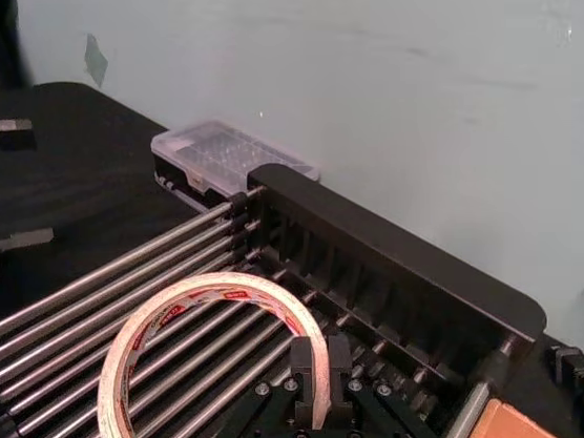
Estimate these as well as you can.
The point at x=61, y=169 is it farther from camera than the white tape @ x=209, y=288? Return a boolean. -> True
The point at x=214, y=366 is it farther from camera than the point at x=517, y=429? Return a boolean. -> True
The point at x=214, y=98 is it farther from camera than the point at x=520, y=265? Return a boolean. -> True
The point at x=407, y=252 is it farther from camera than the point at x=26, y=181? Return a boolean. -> False
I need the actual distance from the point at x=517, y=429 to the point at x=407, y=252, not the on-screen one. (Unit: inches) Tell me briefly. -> 5 in
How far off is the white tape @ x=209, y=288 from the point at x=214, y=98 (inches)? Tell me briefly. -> Around 13 in, point to point.
